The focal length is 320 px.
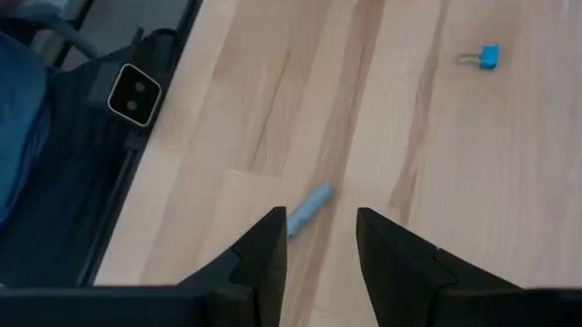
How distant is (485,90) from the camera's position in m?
0.217

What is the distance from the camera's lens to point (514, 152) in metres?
0.201

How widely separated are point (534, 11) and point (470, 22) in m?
0.040

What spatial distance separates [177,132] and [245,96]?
7.0 cm

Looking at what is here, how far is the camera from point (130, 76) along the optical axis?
0.874 feet

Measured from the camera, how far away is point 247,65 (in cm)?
28.6

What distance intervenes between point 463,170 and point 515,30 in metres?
0.109

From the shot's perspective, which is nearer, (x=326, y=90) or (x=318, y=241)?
(x=318, y=241)

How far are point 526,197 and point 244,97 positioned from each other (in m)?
0.215

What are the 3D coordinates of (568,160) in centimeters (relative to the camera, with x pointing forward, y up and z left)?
(19.1, 0.2, -16.6)

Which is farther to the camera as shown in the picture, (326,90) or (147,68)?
(147,68)

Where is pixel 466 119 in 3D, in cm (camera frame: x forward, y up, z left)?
(21.6, 3.0, -11.8)

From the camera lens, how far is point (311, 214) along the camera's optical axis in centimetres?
22.2

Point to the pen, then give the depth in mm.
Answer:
(307,208), 220 mm

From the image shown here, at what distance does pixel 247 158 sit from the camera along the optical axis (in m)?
0.258

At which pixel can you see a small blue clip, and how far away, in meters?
[484, 54], 0.221 meters

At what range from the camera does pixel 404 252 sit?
7.2 centimetres

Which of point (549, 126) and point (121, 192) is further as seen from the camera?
point (121, 192)

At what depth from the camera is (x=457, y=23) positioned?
9.35 inches
